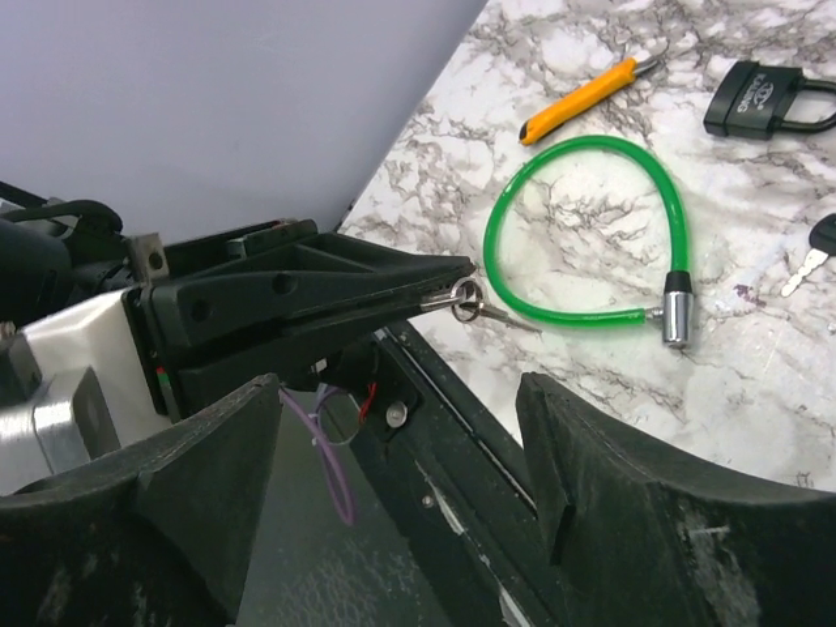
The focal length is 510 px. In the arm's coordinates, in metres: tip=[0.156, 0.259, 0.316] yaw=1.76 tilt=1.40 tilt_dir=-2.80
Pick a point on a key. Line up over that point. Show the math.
Key: at (815, 251)
Going straight down, the gripper lands at: (699, 491)
Offset right in the image ~ 0.113 m
Offset up in the image ~ 0.146 m
Image right, in the arm's axes = (cos(yaw), sin(yaw)) = (cos(1.76), sin(1.76)) = (-0.188, 0.982)
Image up, in the arm's axes = (-sin(yaw), cos(yaw)) = (-0.982, -0.188)
Move = offset right * image right + offset up * image up = 0.113 * (-0.188, 0.982) + 0.146 * (-0.982, -0.188) = (-0.165, 0.084) m
Target = tip + move = (0.156, 0.259) + (-0.165, 0.084) = (-0.009, 0.343) m
Length of the move = sqrt((-0.165)**2 + 0.084**2) = 0.185 m
Already lined up (within 0.02 m)? 0.185 >= 0.02, so no
